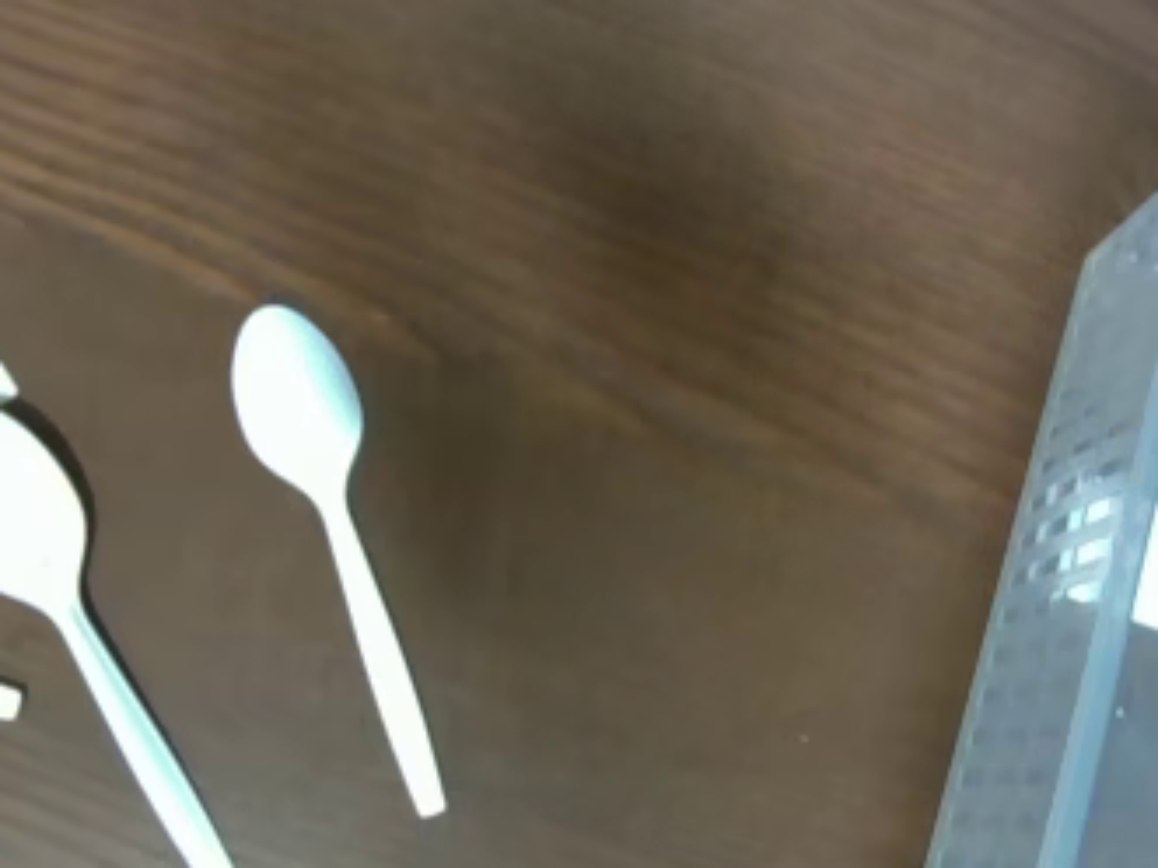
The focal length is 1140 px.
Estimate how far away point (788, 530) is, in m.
0.38
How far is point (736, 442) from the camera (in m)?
0.38
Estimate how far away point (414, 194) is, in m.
0.38
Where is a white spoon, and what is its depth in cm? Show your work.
Pixel: (299, 407)
Edge pixels: (266, 310), (434, 815)
Span in the image = sqrt((434 - 266)**2 + (815 - 310)**2) = 532 px
True span ~ 16.8 cm
Distance = focal length * true span / span in the image = 1140 * 16.8 / 532 = 36.0 cm
